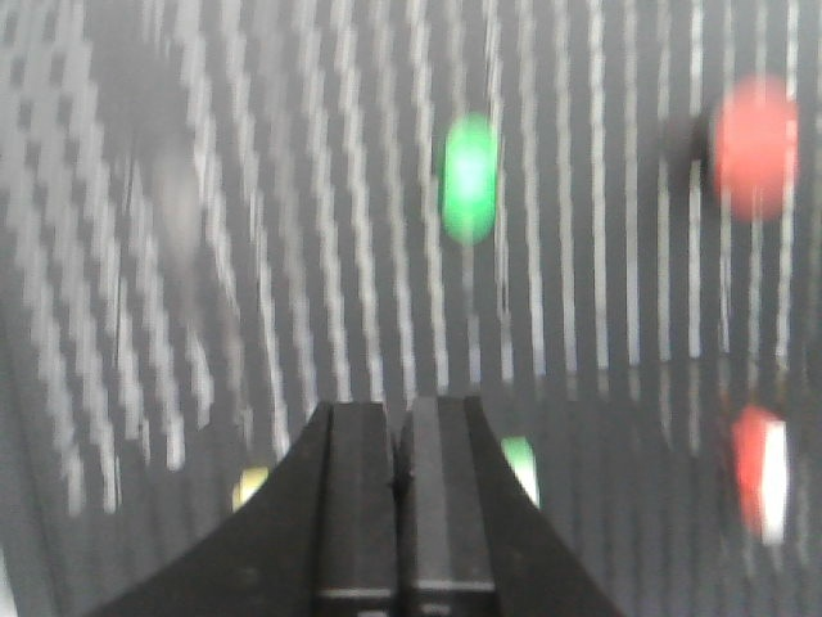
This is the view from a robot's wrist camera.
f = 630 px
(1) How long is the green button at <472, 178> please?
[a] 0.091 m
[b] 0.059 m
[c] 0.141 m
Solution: b
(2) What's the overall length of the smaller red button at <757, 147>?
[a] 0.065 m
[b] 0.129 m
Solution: a
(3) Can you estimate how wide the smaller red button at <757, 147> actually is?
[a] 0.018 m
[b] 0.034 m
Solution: b
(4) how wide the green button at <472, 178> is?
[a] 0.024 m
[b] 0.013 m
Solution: a
